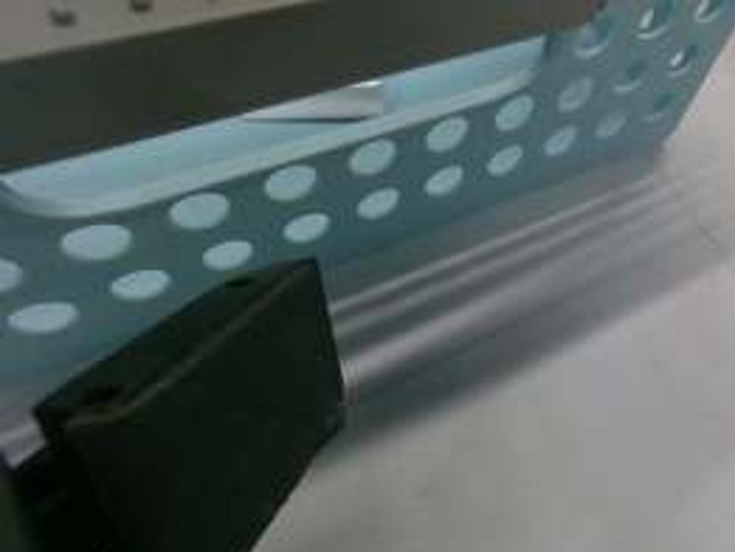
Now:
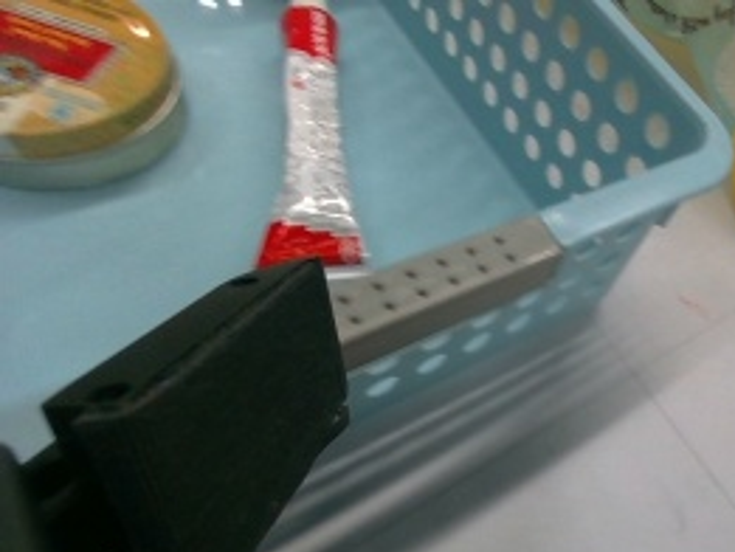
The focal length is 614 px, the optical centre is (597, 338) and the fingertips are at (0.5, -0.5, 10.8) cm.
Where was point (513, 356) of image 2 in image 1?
[554, 196]
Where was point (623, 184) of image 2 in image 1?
out of view
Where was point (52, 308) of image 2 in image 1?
out of view
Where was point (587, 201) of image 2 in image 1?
out of view
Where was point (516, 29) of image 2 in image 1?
out of view
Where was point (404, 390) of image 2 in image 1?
[410, 218]
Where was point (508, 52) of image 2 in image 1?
out of view
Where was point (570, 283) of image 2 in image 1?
[630, 86]
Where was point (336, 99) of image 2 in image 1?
out of view
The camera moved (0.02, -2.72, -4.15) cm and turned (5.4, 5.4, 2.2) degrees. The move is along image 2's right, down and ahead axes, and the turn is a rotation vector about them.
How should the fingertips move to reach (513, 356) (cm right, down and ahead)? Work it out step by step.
Same point in image 1: (554, 196)
Lens distortion: small
With the camera's turn undone = (554, 196) rotated by (-5.4, -5.4, -2.2) degrees = (492, 257)
Parallax in y = 257 - 356 = -99 px
Pixels from centre = 257 - 338 = -81 px
Depth = (focal length * move down - pixels from centre * move ahead) / parallax = (614 * (-2.72) - (-81) * (-4.15)) / (-99) = (-1670.08 - 336.15) / (-99) = -2006.23 / (-99) = 20.3 cm
Right of the camera = (x - centre x) * depth / focal length = (513 - 597) * 20.3 / 614 = -2.8 cm
Down from the camera = (y - centre y) * depth / focal length = (356 - 338) * 20.3 / 614 = 0.6 cm
Offset = (right, down, depth) - fingertips = (-2.8, 0.6, 20.3) - (0.5, -0.5, 10.8) = (-3.3, 1.1, 9.5) cm
Is that point where the fingertips would close? no
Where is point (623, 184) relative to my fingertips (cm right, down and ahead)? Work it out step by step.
Same point in image 1: out of view, so can't triangulate
Depth ≈ 14.3 cm
Right of the camera = (x - centre x) * depth / focal length = (623 - 597) * 14.3 / 614 = 0.6 cm
Down from the camera = (y - centre y) * depth / focal length = (184 - 338) * 14.3 / 614 = -3.6 cm
Offset = (right, down, depth) - fingertips = (0.6, -3.6, 14.3) - (0.5, -0.5, 10.8) = (0.1, -3.1, 3.5) cm
Is that point where the fingertips would close? no
